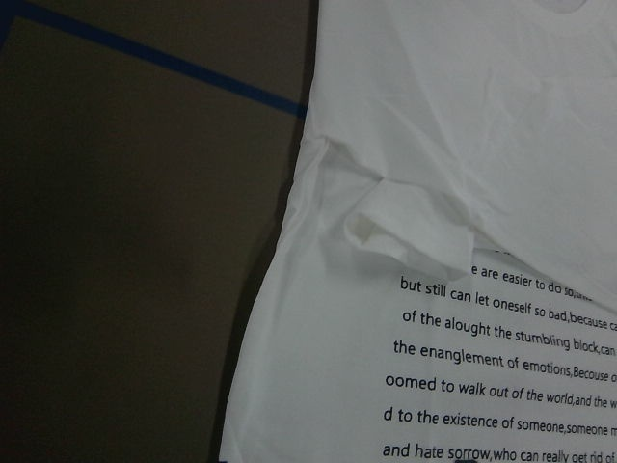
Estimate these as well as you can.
distance camera to the point at (80, 32): 0.261 m.
the point at (530, 358) distance from lens: 0.349 m.
the point at (377, 355) vs the point at (601, 337) closest: The point at (377, 355).
